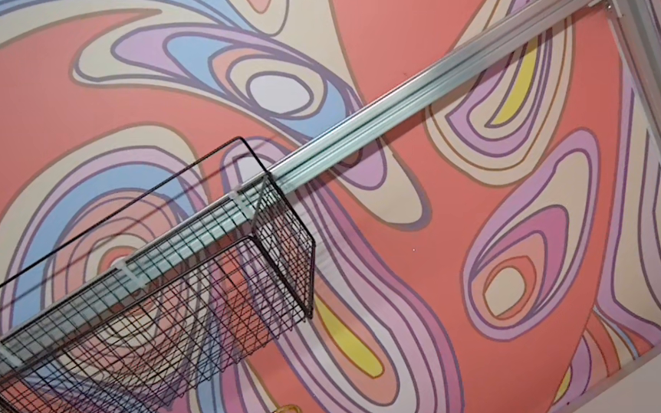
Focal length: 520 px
Estimate how far from the lens point (113,383) is. Answer in meters. Format: JSON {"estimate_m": 0.701}
Estimate how far from the lens point (247,208) is. Answer in meters. Format: JSON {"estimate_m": 0.584}
Estimate how far from the lens point (493,192) is. Answer in meters. Format: JSON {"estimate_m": 0.606}
Estimate how far from the lens point (653,204) is. Answer in meters. Format: JSON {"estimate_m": 0.590}
